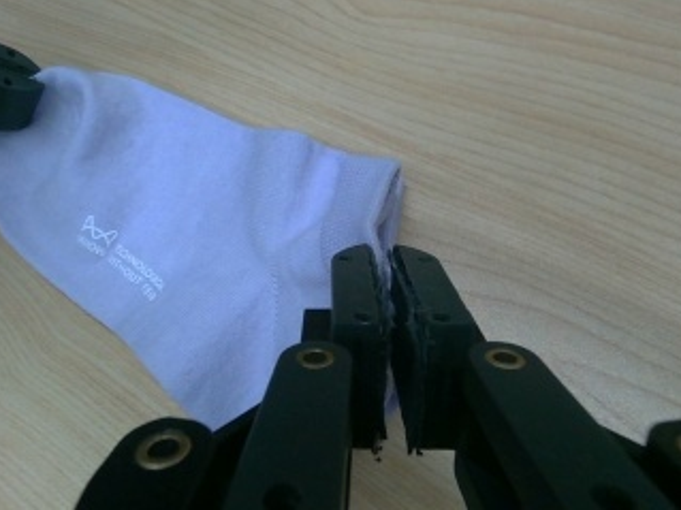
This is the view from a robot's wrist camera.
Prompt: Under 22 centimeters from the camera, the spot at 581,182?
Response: yes

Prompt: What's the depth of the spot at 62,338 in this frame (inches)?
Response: 6.2 inches

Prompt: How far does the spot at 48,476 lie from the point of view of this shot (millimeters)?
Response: 140 millimeters

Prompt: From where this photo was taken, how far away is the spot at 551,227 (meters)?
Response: 0.145 meters

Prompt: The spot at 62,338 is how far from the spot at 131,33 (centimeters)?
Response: 13.9 centimeters

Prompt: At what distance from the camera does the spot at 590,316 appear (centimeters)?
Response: 13.3 centimeters

